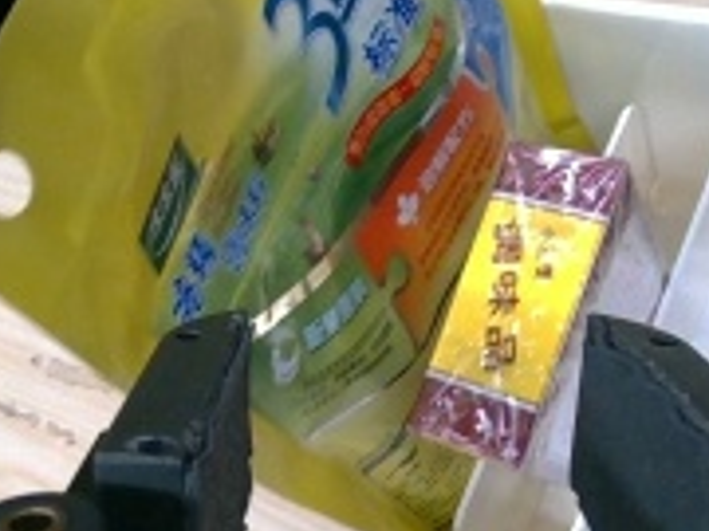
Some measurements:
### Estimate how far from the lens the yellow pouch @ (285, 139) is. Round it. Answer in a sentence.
The yellow pouch @ (285, 139) has a depth from the camera of 6 inches.

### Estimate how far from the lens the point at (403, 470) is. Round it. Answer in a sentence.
The point at (403, 470) has a depth from the camera of 7 inches.

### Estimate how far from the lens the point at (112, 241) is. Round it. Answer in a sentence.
The point at (112, 241) has a depth from the camera of 4 inches.

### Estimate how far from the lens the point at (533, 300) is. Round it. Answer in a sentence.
The point at (533, 300) has a depth from the camera of 6 inches.

